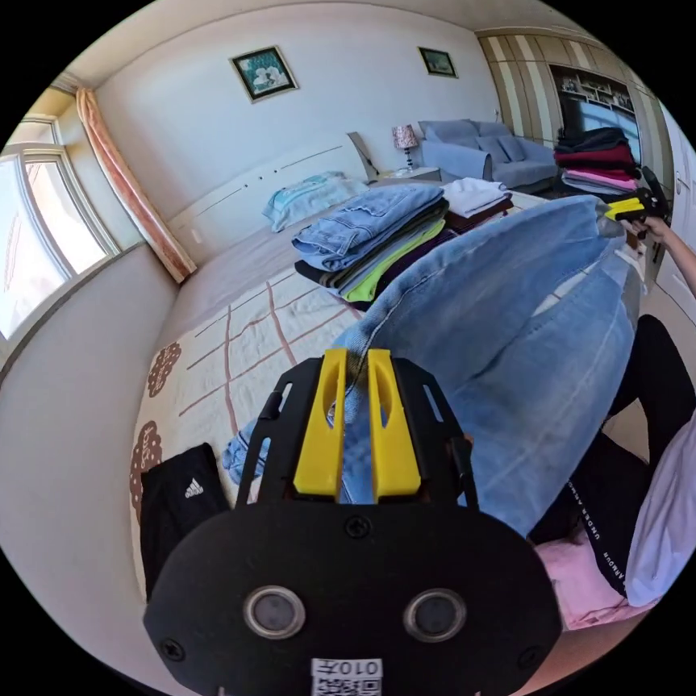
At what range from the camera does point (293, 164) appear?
5.955ft

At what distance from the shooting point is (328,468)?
0.066 meters

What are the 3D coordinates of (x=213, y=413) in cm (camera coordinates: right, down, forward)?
(-37.8, 18.1, 55.3)

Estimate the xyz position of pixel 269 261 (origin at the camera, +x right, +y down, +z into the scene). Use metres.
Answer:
(-0.454, -0.501, 1.215)

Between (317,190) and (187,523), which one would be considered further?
(317,190)

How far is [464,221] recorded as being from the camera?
2.102ft

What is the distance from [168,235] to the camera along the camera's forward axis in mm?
1428

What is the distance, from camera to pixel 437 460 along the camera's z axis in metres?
0.066

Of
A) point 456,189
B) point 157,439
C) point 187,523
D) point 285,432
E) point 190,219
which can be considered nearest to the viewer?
point 285,432

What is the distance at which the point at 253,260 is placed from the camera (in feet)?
4.413

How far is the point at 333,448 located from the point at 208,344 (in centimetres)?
92.3

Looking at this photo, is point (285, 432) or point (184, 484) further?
point (184, 484)

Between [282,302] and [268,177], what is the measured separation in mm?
1901

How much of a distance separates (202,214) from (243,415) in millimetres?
2250

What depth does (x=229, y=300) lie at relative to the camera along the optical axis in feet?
3.383

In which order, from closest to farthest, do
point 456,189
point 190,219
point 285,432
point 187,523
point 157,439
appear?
1. point 285,432
2. point 187,523
3. point 157,439
4. point 456,189
5. point 190,219

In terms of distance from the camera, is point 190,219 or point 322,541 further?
point 190,219

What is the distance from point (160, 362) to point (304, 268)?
858mm

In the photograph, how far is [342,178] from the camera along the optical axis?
190.2cm

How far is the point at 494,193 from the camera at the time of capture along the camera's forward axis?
0.634 m

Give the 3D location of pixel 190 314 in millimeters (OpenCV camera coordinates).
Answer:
(-919, -197, 1129)

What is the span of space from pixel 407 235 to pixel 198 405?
799 millimetres

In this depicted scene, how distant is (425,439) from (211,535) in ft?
0.241
